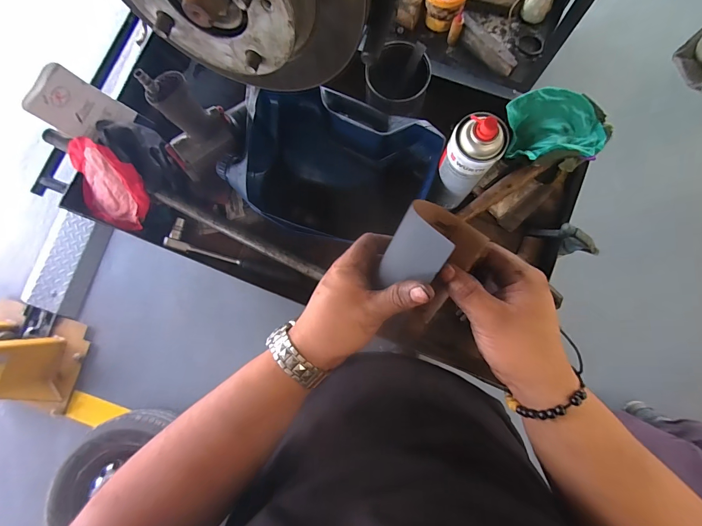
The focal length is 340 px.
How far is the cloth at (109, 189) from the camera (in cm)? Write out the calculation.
Edges: (90, 138), (127, 231)
True size ≈ 16.8 cm
Size in pixels = √((127 - 90)² + (231 - 138)²) = 100 px
Distance = focal length · true size / size in pixels = 340 · 16.8 / 100 = 57.1 cm
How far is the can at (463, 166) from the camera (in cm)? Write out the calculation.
Edges: (492, 113), (446, 209)
True size ≈ 14.7 cm
Size in pixels = √((492 - 446)² + (209 - 113)²) = 106 px
Distance = focal length · true size / size in pixels = 340 · 14.7 / 106 = 47.2 cm
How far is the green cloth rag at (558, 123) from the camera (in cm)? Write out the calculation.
Edges: (510, 128), (612, 129)
True size ≈ 16.4 cm
Size in pixels = √((612 - 510)² + (129 - 128)²) = 102 px
Distance = focal length · true size / size in pixels = 340 · 16.4 / 102 = 54.7 cm
